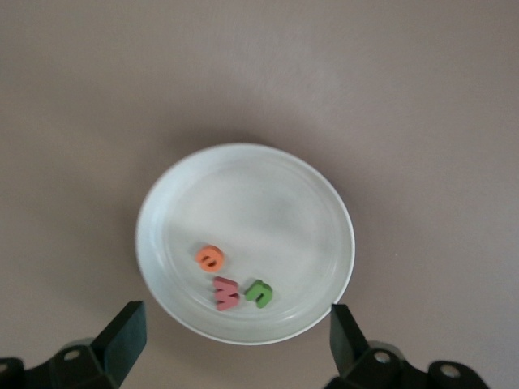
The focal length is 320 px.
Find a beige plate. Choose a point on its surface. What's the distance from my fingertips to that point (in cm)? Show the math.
Where the fingertips would meet: pixel (240, 309), depth ≈ 16.4 cm
Beige plate: pixel (260, 202), depth ≈ 29.4 cm
Forward = object depth − fingertip depth = 29.4 − 16.4 = 13.0 cm
Right of the fingertips ≈ 1.0 cm
Down from the fingertips ≈ -5.4 cm
Straight-line distance = √(forward² + right² + down²) = √(13.0² + 1.0² + (-5.4)²) = 14.1 cm
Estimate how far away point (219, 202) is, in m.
0.296
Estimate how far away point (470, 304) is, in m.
0.314
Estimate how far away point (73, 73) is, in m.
0.277
